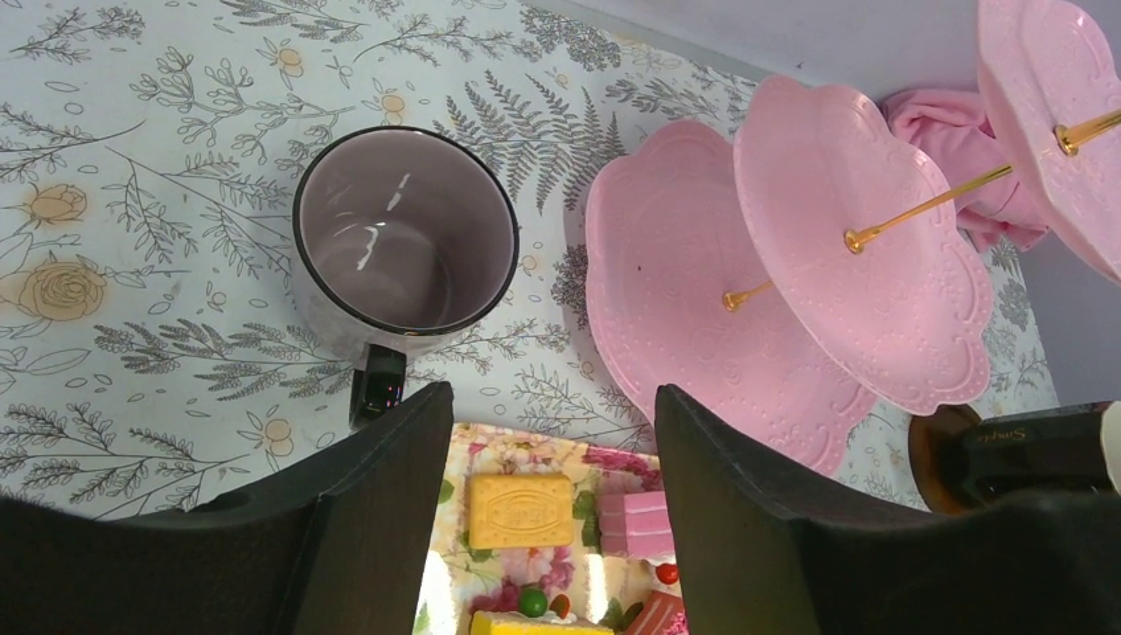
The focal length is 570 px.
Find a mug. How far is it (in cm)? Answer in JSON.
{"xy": [402, 211], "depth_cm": 29.1}
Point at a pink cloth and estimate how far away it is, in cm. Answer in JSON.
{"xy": [936, 118], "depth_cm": 54.5}
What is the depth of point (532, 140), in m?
0.367
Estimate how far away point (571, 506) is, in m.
0.310
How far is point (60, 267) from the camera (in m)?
0.238
